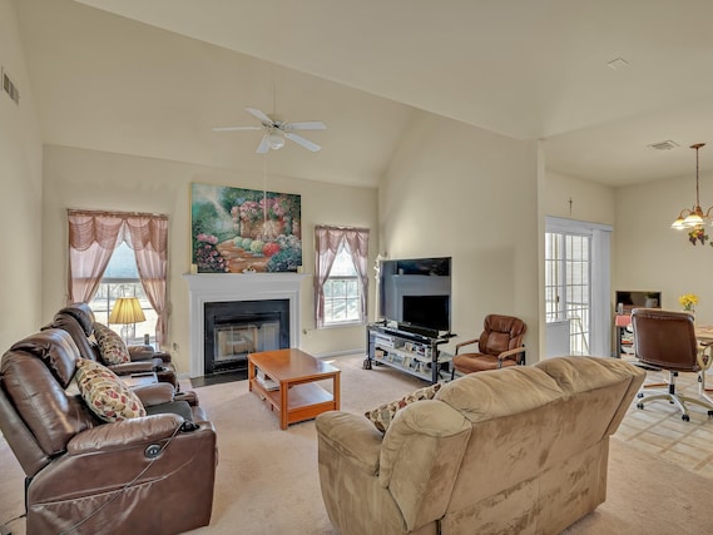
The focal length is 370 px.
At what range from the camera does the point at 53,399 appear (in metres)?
1.93

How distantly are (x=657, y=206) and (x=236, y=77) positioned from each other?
6297mm

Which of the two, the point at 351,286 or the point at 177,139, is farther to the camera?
the point at 351,286

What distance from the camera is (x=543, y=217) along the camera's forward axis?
4.07m

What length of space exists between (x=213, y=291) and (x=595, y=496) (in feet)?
15.5

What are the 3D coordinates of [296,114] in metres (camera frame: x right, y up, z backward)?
(-0.80, 2.07, -5.08)

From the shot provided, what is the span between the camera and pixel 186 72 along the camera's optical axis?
14.2 feet

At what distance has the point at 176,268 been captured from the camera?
16.9 feet

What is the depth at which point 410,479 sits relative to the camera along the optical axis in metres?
1.42

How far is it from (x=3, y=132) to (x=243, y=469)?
342cm

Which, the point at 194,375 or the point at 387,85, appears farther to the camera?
the point at 194,375

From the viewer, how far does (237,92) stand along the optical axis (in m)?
4.67

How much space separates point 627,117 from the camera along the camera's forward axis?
338 centimetres

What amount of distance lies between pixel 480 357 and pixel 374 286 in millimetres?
2804

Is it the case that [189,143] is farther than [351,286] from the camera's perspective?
No

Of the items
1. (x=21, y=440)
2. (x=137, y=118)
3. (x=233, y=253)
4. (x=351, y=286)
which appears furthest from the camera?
(x=351, y=286)

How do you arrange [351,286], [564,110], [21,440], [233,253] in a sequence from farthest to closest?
1. [351,286]
2. [233,253]
3. [564,110]
4. [21,440]

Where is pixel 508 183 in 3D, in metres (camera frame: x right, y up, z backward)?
(1.81, 1.00, -4.38)

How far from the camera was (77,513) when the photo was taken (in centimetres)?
193

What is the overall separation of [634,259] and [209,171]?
672 centimetres

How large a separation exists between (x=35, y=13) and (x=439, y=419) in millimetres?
4942

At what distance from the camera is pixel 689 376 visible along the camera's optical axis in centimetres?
474

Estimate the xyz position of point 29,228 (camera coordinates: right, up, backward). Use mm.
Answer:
(-3393, 405, -4039)
